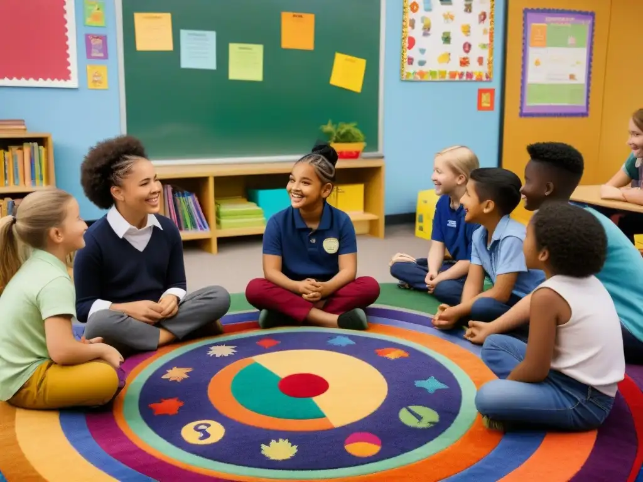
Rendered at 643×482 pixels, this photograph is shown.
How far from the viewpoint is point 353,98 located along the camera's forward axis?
4660mm

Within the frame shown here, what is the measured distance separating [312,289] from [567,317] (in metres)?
1.14

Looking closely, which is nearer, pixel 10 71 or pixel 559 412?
pixel 559 412

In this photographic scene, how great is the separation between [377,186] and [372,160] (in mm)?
192

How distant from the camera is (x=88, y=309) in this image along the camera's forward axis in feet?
7.30

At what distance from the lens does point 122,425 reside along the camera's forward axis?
1.77 meters

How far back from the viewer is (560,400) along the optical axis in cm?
165

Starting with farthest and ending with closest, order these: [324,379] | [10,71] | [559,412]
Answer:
[10,71], [324,379], [559,412]

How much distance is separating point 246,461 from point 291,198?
1260 millimetres

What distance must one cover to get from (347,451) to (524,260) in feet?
3.57

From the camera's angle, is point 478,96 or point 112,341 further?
point 478,96

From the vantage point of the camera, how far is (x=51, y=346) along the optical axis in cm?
171

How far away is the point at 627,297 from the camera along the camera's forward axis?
83.6 inches

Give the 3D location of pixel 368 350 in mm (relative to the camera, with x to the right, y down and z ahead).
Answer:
(164, 384, 2316)

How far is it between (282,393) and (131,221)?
844mm

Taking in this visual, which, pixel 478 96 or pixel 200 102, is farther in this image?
pixel 478 96

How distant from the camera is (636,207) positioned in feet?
9.05

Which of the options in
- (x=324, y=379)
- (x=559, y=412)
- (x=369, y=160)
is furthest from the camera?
(x=369, y=160)

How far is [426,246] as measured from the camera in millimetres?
4281

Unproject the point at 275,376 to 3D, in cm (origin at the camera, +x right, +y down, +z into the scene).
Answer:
(-15, 43, 209)

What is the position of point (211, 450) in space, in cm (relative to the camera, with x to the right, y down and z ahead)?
(-27, 52, 163)

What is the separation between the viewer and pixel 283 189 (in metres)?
4.35

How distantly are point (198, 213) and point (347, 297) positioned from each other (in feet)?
5.64
